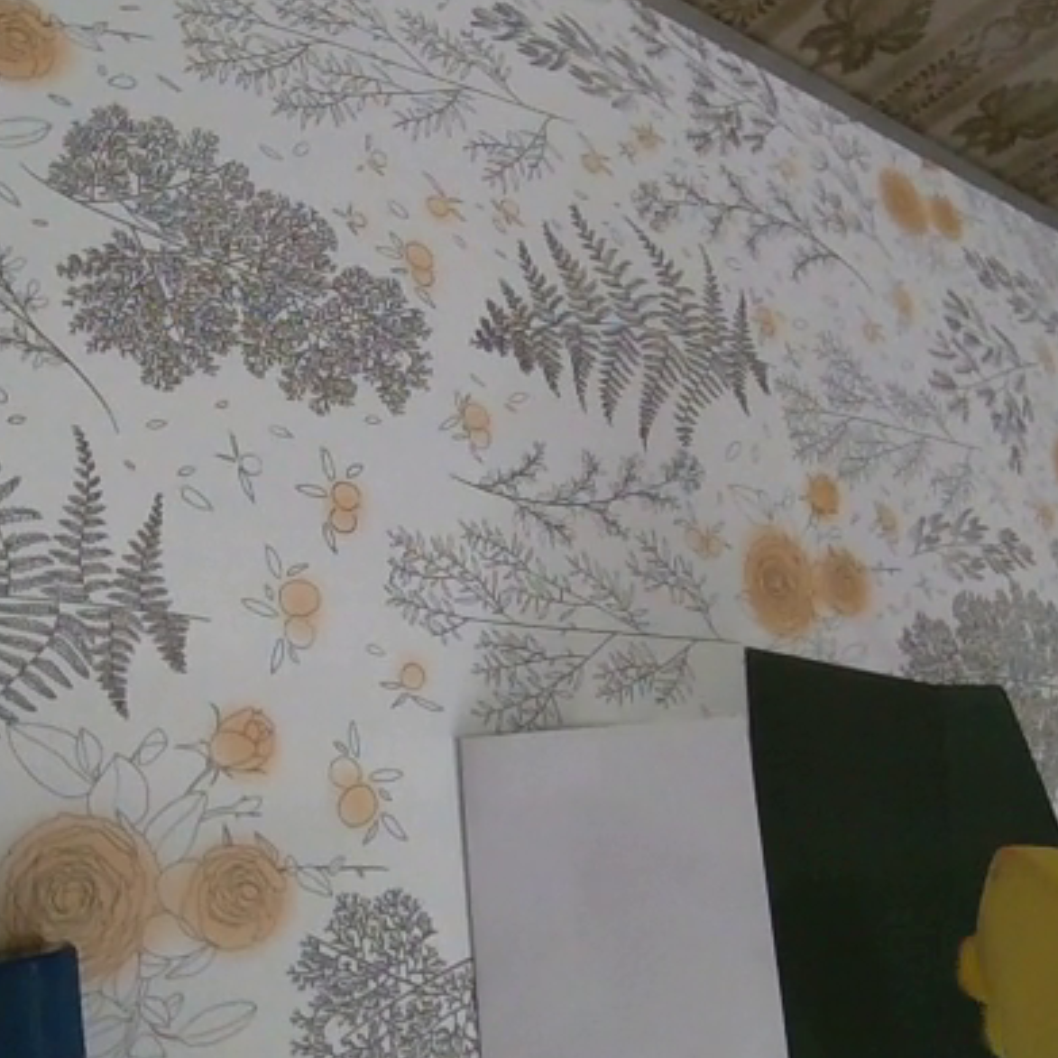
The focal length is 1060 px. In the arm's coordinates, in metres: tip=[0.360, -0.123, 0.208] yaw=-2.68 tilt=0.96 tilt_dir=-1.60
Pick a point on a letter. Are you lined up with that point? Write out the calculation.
Letter: at (629, 945)
Spot straight below the gripper: (6, 920)
Offset right in the picture: about 0.166 m
Offset up in the picture: about -0.008 m
Picture right, in the arm's axes = (cos(yaw), sin(yaw)) = (cos(-2.68), sin(-2.68)) = (-0.895, -0.445)
Picture up, in the arm's axes = (-sin(yaw), cos(yaw)) = (0.445, -0.895)
Move = offset right * picture right + offset up * picture up = 0.166 * (-0.895, -0.445) + (-0.008) * (0.445, -0.895) = (-0.152, -0.067) m
Target = tip + move = (0.360, -0.123) + (-0.152, -0.067) = (0.208, -0.190) m
Length of the move = sqrt((-0.152)^2 + (-0.067)^2) = 0.166 m
Lined up (within 0.02 m)? 0.166 >= 0.02, so no
